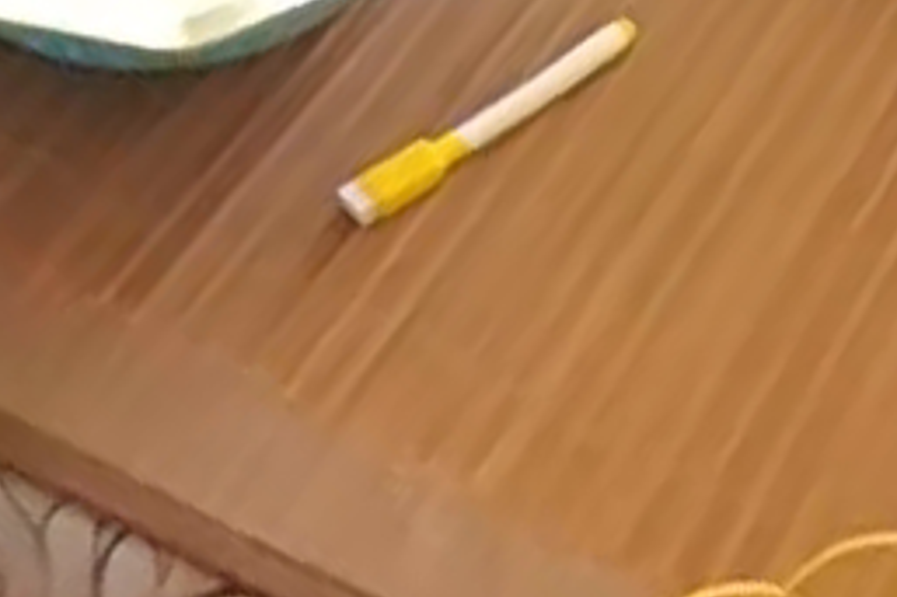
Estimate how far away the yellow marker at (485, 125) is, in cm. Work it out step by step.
Edges: (342, 213), (637, 34)
Real size parallel to the image plane ≈ 10.9 cm
Size in the image = √((637 − 342)² + (213 − 34)²) = 345 px
Focal length ≈ 2080 px
Distance from the camera = focal length × real size / size in the image = 2080 × 10.9 / 345 = 65.7 cm
